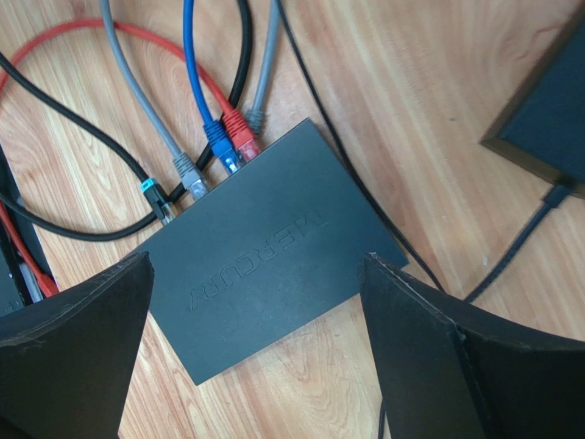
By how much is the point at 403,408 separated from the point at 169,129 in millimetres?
229

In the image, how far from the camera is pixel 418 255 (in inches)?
9.57

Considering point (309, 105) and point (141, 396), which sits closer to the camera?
point (309, 105)

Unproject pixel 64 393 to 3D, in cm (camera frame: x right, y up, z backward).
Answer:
(-5.0, -3.8, -8.1)

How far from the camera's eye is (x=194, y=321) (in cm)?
25.0

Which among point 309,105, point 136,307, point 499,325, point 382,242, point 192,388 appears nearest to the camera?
point 499,325

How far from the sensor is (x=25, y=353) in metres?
0.067

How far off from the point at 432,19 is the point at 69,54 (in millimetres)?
253

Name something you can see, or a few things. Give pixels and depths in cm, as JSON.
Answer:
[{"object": "grey plug", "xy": [189, 175], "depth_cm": 25.0}, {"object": "blue plug", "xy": [222, 148], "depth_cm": 24.2}, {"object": "red plug", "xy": [240, 124], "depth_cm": 24.0}, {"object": "black plug", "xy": [156, 198], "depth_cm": 25.6}]

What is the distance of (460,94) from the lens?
23.2 cm

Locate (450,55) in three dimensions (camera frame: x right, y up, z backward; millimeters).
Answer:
(89, 93, -231)

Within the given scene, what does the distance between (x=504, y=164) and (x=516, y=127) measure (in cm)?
4.0

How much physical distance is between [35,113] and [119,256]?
13.4cm

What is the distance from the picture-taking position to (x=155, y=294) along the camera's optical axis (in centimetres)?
25.4

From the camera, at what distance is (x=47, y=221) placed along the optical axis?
297mm

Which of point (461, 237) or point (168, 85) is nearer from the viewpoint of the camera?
point (461, 237)

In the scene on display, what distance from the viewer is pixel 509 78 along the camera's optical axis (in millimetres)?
226

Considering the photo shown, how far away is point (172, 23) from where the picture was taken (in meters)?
0.261
